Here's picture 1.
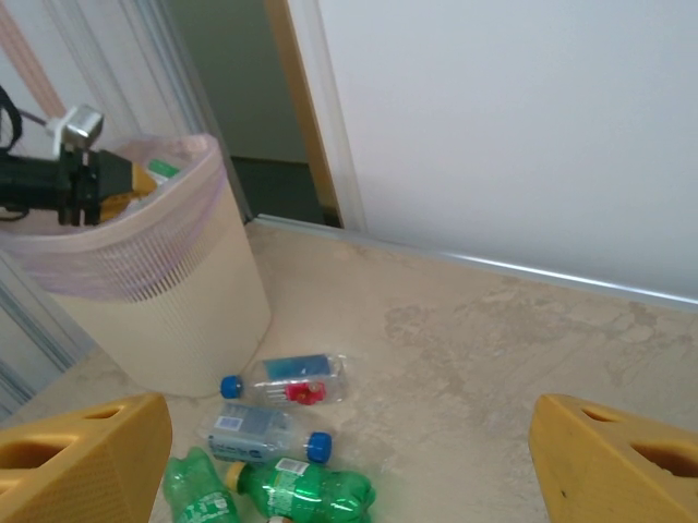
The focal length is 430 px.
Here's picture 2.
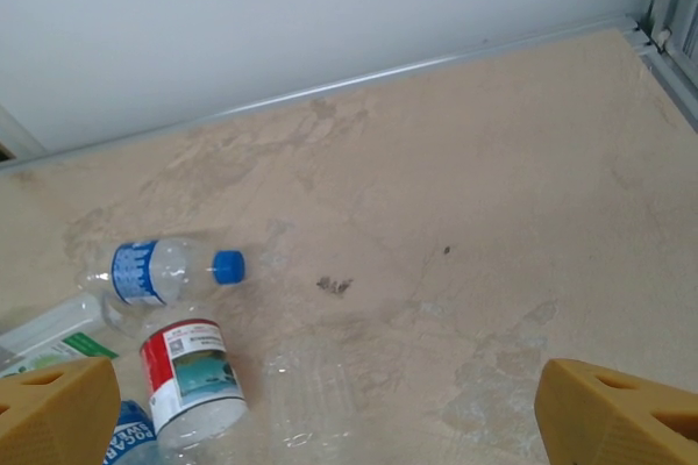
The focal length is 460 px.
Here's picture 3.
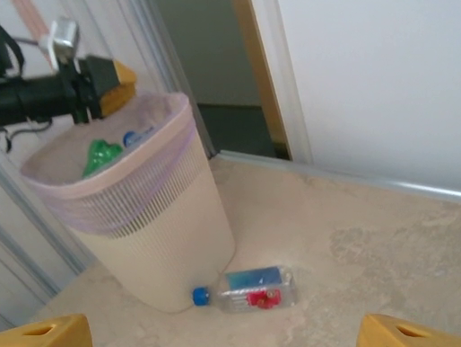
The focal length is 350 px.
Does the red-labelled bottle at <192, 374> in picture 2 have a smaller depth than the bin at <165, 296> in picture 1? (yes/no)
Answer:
Yes.
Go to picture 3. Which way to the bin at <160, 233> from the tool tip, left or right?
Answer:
left
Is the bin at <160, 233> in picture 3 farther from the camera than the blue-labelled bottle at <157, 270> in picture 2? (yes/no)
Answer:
Yes.
